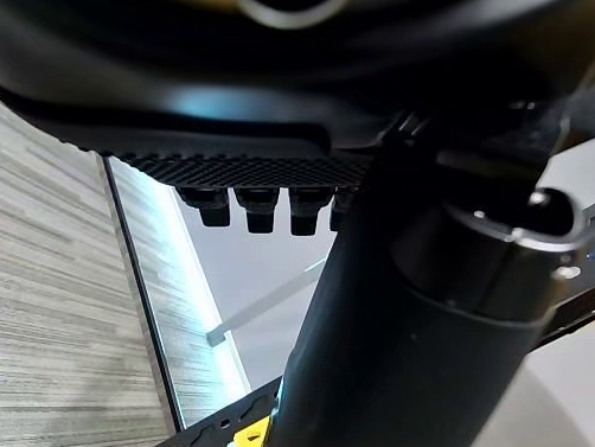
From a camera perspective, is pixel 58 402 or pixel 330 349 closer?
pixel 330 349

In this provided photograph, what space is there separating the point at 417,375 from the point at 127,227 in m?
1.418

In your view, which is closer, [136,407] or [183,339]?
[136,407]

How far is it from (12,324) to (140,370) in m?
0.352

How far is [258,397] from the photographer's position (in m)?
0.307

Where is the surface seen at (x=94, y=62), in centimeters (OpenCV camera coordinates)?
(-2.9, -2.3, 5.3)

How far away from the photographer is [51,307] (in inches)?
33.09

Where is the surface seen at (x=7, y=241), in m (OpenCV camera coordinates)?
(-0.706, 0.044, 0.855)

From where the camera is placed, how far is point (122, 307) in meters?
1.072

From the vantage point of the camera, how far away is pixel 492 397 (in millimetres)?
69

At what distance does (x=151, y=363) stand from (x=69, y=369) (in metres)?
0.275

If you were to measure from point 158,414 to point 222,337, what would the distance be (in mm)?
419

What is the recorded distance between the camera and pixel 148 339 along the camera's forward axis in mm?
1071

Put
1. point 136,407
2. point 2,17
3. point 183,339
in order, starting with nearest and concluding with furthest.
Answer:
point 2,17 < point 136,407 < point 183,339

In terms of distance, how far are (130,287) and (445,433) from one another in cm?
126.3

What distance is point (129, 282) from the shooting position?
3.895ft

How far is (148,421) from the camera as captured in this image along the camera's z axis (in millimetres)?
875

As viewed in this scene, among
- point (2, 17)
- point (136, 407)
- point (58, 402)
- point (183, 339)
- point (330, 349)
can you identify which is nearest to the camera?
point (2, 17)

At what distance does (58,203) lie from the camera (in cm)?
112.6

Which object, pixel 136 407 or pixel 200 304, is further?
pixel 200 304

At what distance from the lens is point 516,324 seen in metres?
0.061

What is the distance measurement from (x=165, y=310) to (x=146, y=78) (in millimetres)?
1279

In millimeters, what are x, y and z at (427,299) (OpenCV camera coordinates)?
(22, 13, 61)
